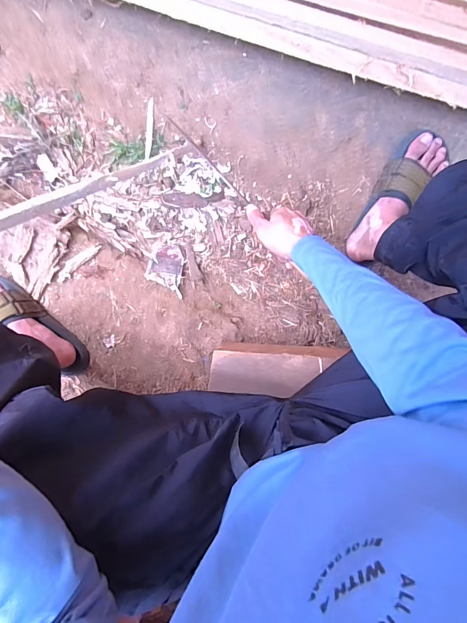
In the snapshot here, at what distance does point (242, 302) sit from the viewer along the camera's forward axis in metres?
0.77

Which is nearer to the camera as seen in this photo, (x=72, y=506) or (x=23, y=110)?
(x=72, y=506)

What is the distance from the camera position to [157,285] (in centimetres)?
74.1

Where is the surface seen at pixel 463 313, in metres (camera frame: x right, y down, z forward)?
(0.242, 0.002, 0.358)

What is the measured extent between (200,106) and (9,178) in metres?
0.47

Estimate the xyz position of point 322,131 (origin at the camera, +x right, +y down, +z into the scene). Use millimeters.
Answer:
(173, -351, 661)

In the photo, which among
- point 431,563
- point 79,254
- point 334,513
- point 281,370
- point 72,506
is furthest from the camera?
point 79,254

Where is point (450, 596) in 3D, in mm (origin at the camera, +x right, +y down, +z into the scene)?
(111, 146, 174)

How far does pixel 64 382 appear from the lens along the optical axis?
747 mm

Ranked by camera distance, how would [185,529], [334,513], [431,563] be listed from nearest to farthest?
[431,563] → [334,513] → [185,529]

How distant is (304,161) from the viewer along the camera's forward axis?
2.278 ft

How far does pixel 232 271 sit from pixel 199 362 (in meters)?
0.22

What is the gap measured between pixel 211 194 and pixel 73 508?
634mm

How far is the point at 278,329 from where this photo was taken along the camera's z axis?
0.76 m

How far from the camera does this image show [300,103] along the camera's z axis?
2.119 feet

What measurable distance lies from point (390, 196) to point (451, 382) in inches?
16.78

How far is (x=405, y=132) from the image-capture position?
63.2cm

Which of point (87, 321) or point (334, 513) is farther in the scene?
point (87, 321)

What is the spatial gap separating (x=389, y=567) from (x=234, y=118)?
28.69 inches

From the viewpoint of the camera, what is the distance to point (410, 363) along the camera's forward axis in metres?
0.33

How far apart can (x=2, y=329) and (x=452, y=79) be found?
78.7cm

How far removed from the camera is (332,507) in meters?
0.27
